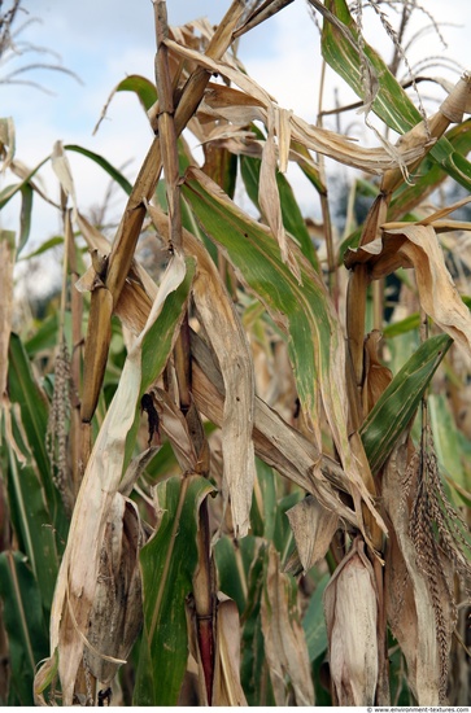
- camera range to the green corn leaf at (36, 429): 1.99 meters
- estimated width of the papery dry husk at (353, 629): 0.06 meters
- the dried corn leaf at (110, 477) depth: 1.34 meters
